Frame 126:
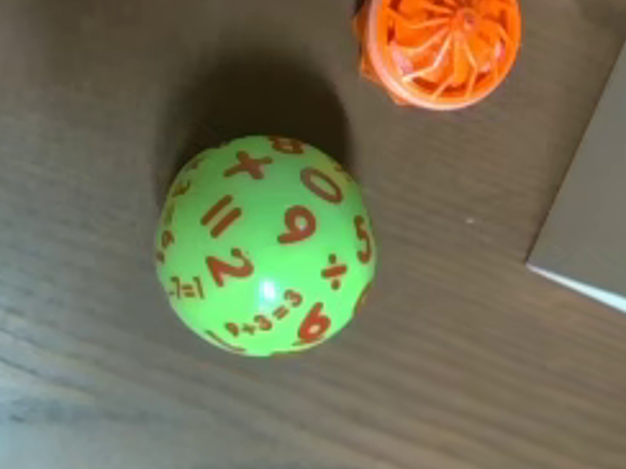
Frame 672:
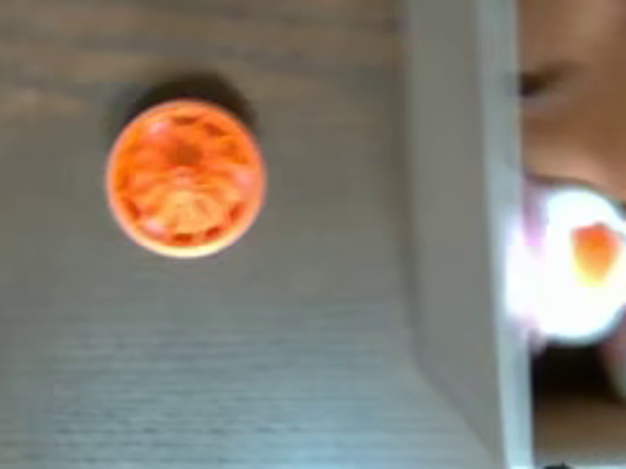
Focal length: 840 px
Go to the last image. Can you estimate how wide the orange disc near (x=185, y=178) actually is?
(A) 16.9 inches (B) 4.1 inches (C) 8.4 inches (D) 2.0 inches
(D) 2.0 inches
